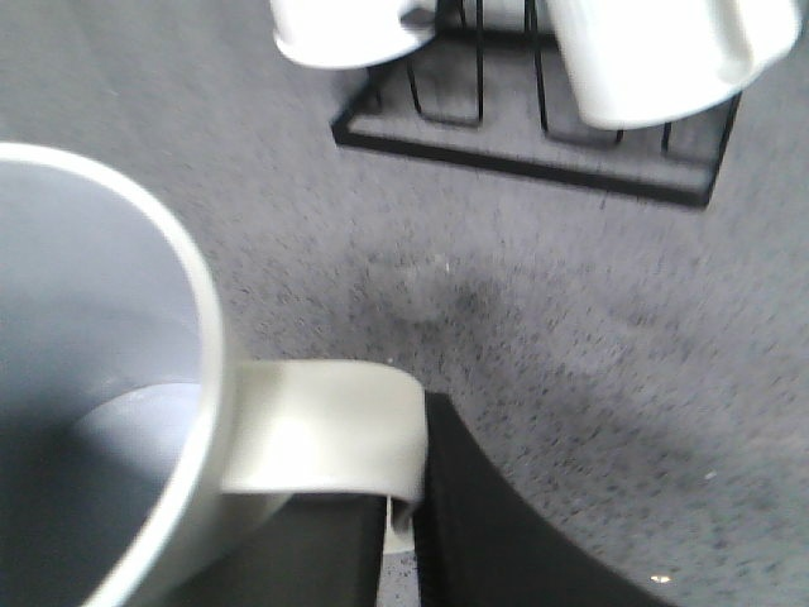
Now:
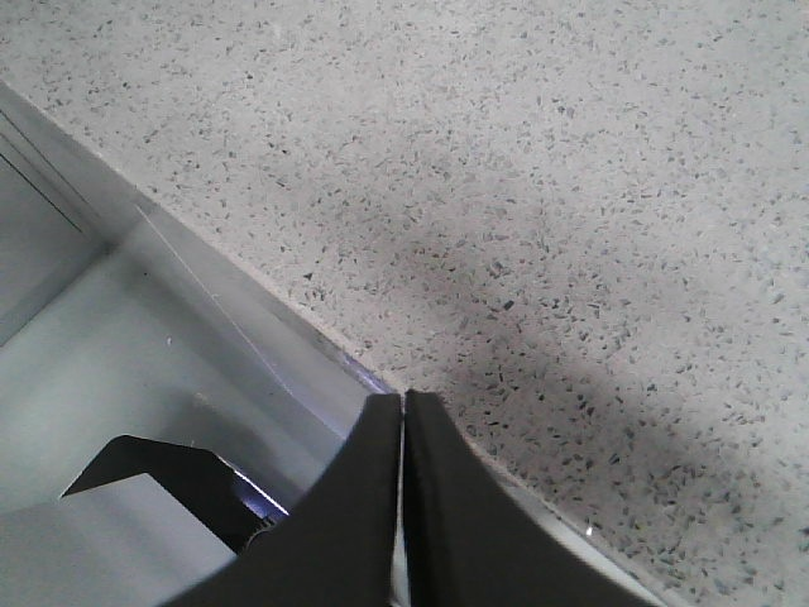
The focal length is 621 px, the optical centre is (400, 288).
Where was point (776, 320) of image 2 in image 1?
out of view
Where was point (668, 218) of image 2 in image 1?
out of view
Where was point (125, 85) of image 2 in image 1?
out of view
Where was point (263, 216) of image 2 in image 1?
out of view
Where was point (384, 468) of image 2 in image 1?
on the gripper
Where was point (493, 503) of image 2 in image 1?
on the gripper
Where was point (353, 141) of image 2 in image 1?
out of view
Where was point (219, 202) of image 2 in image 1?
out of view
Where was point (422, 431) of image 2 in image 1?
on the gripper
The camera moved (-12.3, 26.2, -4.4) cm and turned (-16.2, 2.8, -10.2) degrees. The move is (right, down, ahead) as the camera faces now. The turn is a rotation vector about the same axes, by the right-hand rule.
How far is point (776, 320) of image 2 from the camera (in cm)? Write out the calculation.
Match in image 1: out of view, so can't triangulate
Depth ≈ 19.4 cm
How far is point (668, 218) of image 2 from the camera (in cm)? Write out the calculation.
Match in image 1: out of view, so can't triangulate
Depth ≈ 21.2 cm
